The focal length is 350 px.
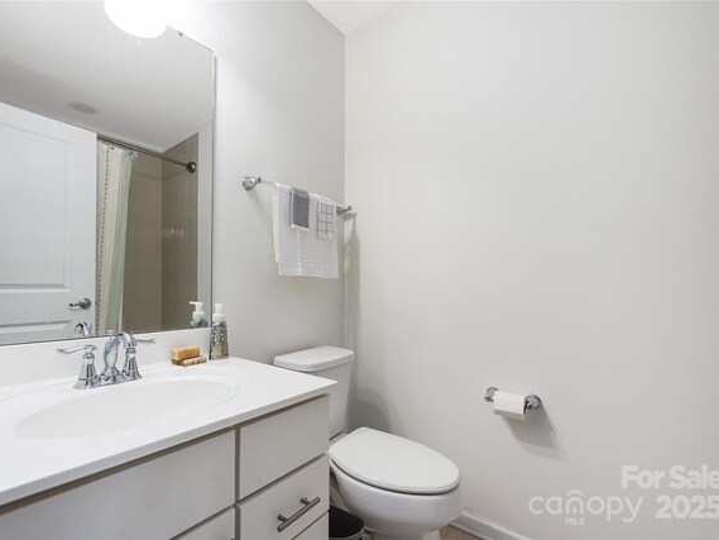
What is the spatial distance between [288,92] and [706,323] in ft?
5.84

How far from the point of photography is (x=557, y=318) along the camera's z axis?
1341 mm

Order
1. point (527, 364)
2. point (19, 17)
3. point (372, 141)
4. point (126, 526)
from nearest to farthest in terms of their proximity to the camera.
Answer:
point (126, 526) < point (19, 17) < point (527, 364) < point (372, 141)

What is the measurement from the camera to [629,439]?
1221mm

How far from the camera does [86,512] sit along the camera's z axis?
1.70 feet

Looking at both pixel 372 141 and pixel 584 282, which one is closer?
pixel 584 282

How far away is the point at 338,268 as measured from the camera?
173 cm

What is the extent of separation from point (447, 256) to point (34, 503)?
1.46 meters

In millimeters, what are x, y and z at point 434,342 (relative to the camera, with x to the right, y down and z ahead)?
(338, 330, 1625)

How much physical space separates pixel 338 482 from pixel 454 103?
1609mm

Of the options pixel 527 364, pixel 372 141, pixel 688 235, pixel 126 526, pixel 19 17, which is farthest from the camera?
pixel 372 141

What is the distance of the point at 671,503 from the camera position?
116 centimetres

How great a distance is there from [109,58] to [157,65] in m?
0.15

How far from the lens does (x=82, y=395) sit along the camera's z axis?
2.70ft

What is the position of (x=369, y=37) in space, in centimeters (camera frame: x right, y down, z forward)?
(5, -125, 189)

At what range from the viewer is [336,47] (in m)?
1.94

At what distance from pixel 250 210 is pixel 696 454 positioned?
5.65 feet

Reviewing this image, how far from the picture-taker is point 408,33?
174 centimetres

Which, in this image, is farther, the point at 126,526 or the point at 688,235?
the point at 688,235

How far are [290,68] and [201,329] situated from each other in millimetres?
1243

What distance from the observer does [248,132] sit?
1435 millimetres

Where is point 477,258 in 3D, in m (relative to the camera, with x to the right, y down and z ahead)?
(0.50, -0.05, 1.52)
